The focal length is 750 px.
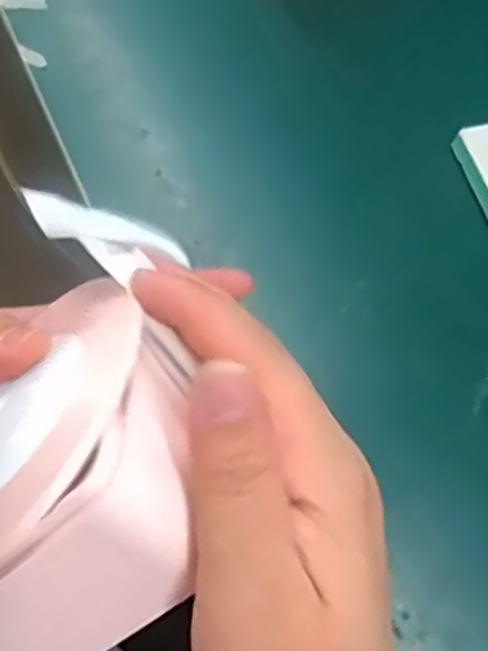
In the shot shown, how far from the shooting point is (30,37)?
462 mm

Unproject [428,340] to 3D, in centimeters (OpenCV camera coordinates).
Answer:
(9.5, 0.7, 39.4)

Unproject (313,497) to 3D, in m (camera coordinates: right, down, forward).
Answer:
(0.018, 0.044, 0.200)

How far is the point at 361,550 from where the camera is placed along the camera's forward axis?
204mm

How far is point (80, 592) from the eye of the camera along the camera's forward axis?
20.2 cm

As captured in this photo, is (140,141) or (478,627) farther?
(140,141)

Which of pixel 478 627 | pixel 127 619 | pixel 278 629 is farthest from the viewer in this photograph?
pixel 478 627

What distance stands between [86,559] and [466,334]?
0.261m

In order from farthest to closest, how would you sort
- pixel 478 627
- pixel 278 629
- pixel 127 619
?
1. pixel 478 627
2. pixel 127 619
3. pixel 278 629

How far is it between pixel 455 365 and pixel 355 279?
2.68 inches

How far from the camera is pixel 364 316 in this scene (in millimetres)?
398

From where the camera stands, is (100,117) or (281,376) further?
(100,117)

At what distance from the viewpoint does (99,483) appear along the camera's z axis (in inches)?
7.42

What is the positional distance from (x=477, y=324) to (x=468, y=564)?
0.119 m

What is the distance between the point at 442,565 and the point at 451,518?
0.021 meters

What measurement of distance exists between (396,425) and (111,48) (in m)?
0.287

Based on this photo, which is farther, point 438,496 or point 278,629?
point 438,496

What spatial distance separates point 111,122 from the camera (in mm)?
441

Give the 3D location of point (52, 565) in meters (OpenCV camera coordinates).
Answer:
(-0.049, 0.060, 0.196)

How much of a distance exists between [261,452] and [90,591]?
0.060 m

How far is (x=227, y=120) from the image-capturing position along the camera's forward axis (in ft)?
1.456

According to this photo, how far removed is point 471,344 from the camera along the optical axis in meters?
0.395

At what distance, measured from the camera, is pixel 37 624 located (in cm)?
20.8
